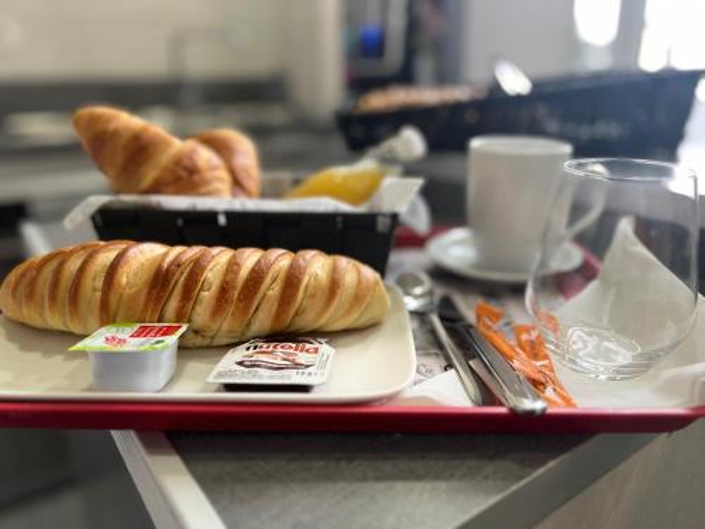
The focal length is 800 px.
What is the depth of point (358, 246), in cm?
50.6
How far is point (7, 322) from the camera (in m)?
0.45
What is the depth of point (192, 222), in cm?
50.0
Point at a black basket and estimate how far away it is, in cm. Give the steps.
Location: (255, 230)
Endpoints: (92, 219), (391, 239)
Apparent span = sqrt((391 - 92)^2 + (239 - 219)^2) = 300 px
True span ≈ 18.8 cm
Distance from the camera = focal length * true span / apparent span = 800 * 18.8 / 300 = 50.1 cm
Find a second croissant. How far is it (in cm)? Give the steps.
Location: (167, 157)
Endpoints: (74, 127), (258, 177)
Apparent span = sqrt((258 - 74)^2 + (177 - 127)^2) = 191 px
True span ≈ 13.0 cm
Distance from the camera = focal length * true span / apparent span = 800 * 13.0 / 191 = 54.5 cm
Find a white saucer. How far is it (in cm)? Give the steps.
Location: (470, 267)
Endpoints: (426, 250), (577, 267)
Apparent span = sqrt((577 - 426)^2 + (267 - 250)^2) = 152 px
True span ≈ 11.5 cm
Distance from the camera = focal length * true span / apparent span = 800 * 11.5 / 152 = 60.5 cm
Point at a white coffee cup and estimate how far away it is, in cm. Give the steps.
Location: (511, 196)
Endpoints: (497, 270), (523, 136)
Apparent span = sqrt((523 - 497)^2 + (270 - 136)^2) = 136 px
True span ≈ 9.5 cm
Distance from the camera = focal length * true span / apparent span = 800 * 9.5 / 136 = 55.9 cm
